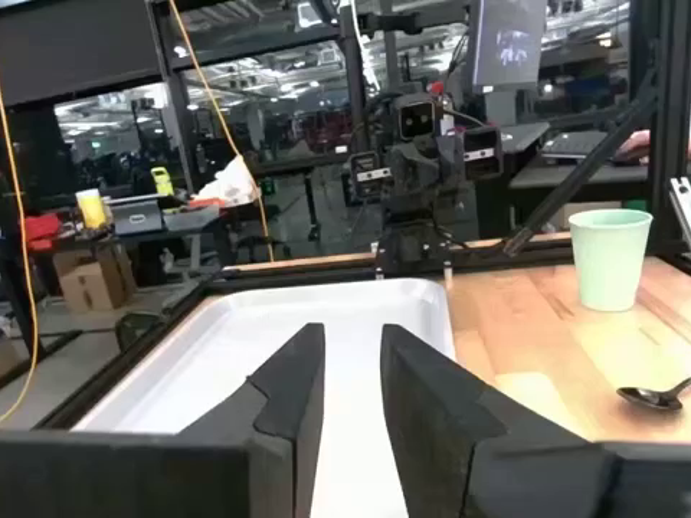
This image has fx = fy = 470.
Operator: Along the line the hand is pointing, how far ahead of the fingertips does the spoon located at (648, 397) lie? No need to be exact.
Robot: 0.23 m
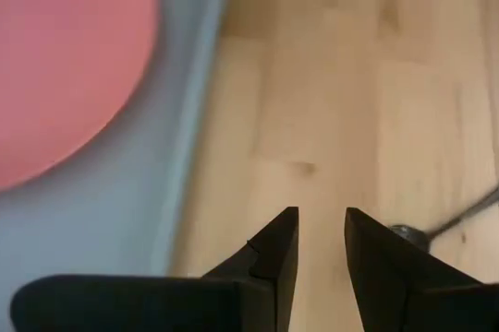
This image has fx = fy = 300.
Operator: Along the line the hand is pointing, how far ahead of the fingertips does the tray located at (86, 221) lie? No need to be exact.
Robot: 0.08 m
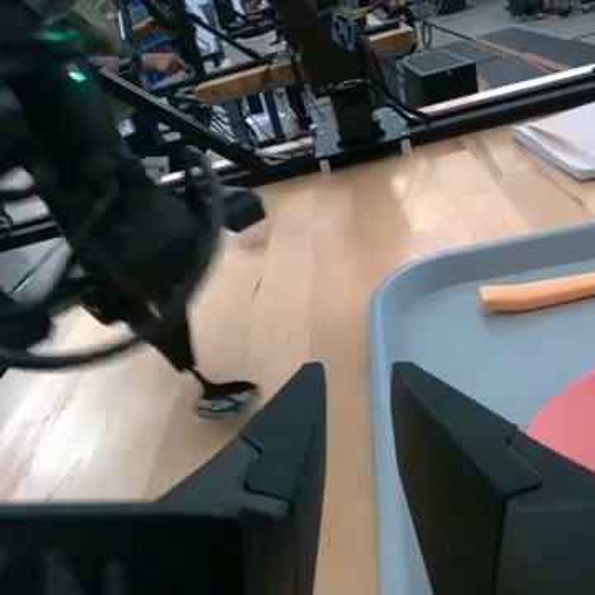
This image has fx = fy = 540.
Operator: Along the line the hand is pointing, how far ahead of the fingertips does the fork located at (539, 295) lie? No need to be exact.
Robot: 0.22 m
